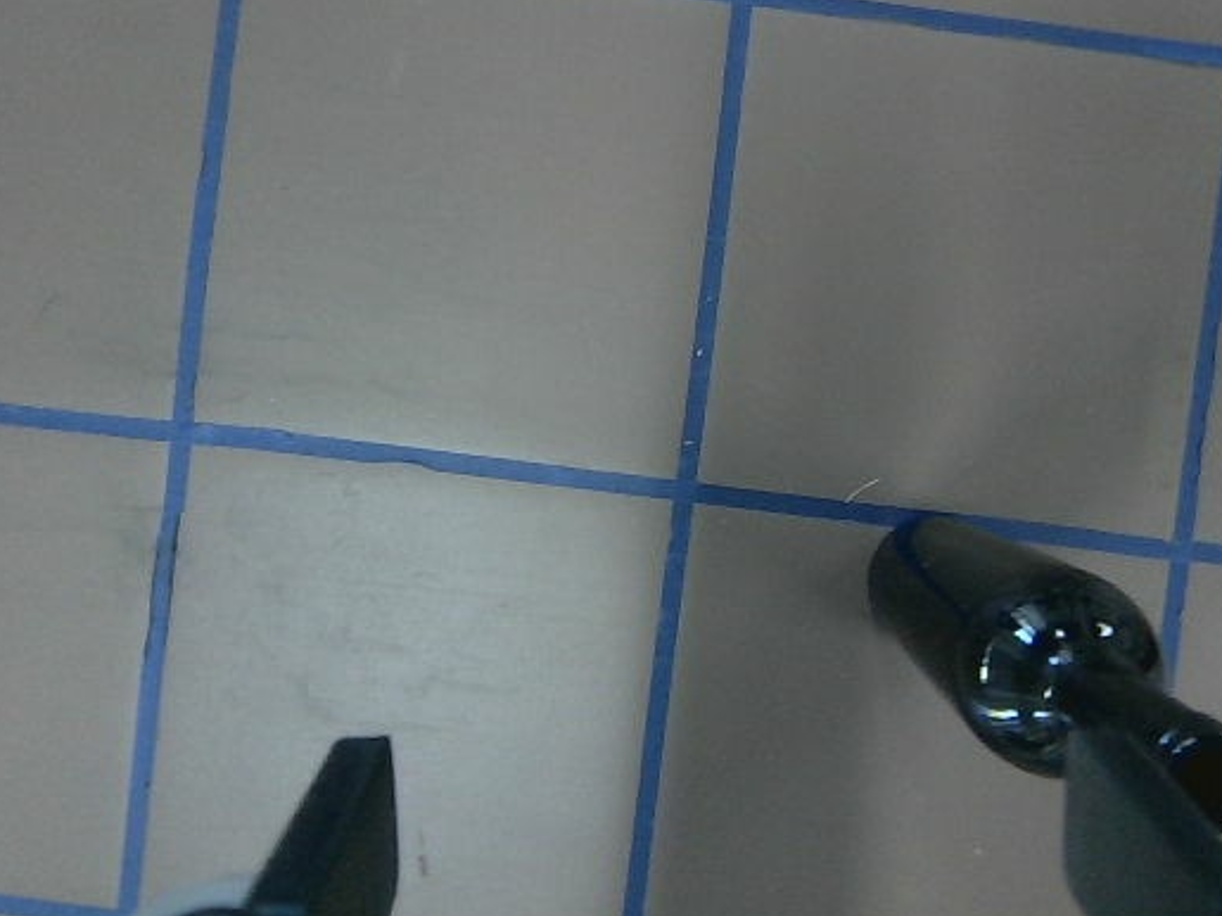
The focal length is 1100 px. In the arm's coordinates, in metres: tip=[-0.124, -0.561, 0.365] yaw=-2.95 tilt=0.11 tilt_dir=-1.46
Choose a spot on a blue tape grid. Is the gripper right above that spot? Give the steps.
Blue tape grid: pixel (186, 433)
Going straight down, the gripper lands at: (658, 483)
Gap right in the picture ~ -0.225 m
Gap up in the picture ~ 0.025 m
Picture right, in the arm's axes = (cos(yaw), sin(yaw)) = (cos(-2.95), sin(-2.95)) = (-0.982, -0.190)
Picture up, in the arm's axes = (-sin(yaw), cos(yaw)) = (0.190, -0.982)
Move = gap right * picture right + gap up * picture up = -0.225 * (-0.982, -0.190) + 0.025 * (0.190, -0.982) = (0.226, 0.018) m
Target = tip + move = (-0.124, -0.561) + (0.226, 0.018) = (0.102, -0.543) m
Distance to move = sqrt(0.226**2 + 0.018**2) = 0.227 m
Lined up (within 0.02 m)? 0.227 >= 0.02, so no
